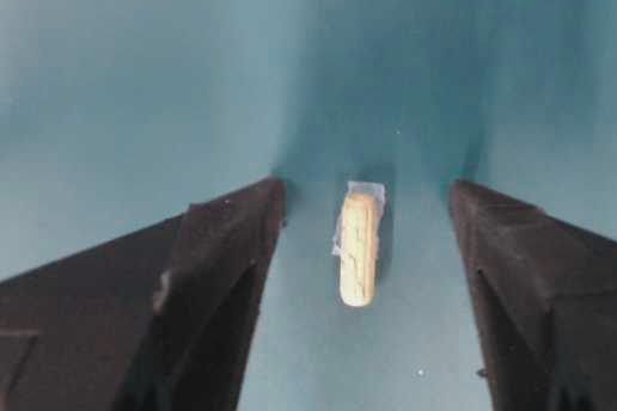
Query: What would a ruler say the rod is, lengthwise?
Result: 0.030 m
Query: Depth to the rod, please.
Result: 0.183 m
